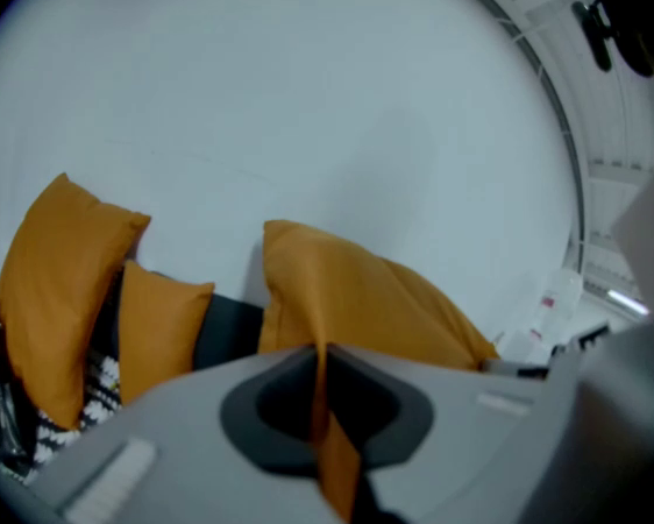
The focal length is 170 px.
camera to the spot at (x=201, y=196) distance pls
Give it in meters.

Approximately 0.31 meters

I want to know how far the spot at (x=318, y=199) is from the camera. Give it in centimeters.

Approximately 37 centimeters

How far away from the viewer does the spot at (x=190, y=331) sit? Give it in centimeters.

Approximately 25 centimeters

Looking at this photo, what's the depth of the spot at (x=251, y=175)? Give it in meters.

Approximately 0.33 meters

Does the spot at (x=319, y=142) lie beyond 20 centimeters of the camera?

Yes

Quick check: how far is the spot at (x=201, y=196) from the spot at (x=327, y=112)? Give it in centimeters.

Approximately 34 centimeters

